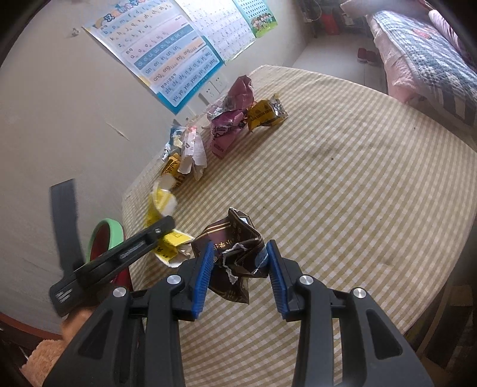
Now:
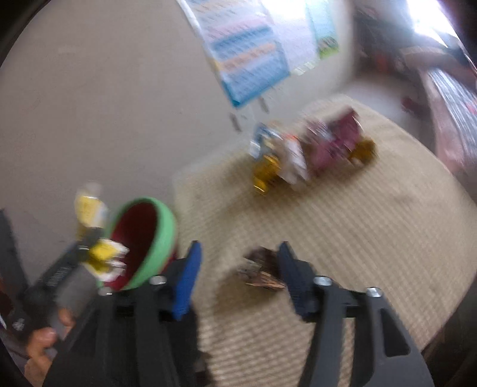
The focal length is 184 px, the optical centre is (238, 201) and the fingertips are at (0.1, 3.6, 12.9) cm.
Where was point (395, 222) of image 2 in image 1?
[308, 181]
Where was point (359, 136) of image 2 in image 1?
[251, 100]
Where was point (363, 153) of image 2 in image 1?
[264, 116]
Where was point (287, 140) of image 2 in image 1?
[185, 134]
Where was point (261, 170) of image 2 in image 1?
[168, 170]
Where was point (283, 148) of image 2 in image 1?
[182, 143]
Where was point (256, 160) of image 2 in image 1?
[165, 162]
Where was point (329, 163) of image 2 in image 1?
[224, 141]
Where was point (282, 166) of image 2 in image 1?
[181, 161]
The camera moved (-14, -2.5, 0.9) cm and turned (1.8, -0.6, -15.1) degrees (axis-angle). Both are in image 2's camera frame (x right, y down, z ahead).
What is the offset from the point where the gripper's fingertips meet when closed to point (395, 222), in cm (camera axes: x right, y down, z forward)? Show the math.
In image 1: (308, 181)
Lens distortion: too large to triangulate
Depth by eye ≈ 19.0 cm
Right of the camera ≈ 22.5 cm
Down from the camera ≈ 3.1 cm
From the fingertips = (right, down, depth) − fingertips = (22.5, 3.1, 19.0) − (0.1, 3.6, 12.9) = (22.4, -0.5, 6.1) cm
Between the fingers? no
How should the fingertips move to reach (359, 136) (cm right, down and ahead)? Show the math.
In image 1: (251, 100)
Lens distortion: too large to triangulate
Depth by eye ≈ 24.0 cm
Right of the camera ≈ 19.9 cm
Down from the camera ≈ -10.7 cm
From the fingertips = (right, down, depth) − fingertips = (19.9, -10.7, 24.0) − (0.1, 3.6, 12.9) = (19.8, -14.3, 11.1) cm
Between the fingers? no
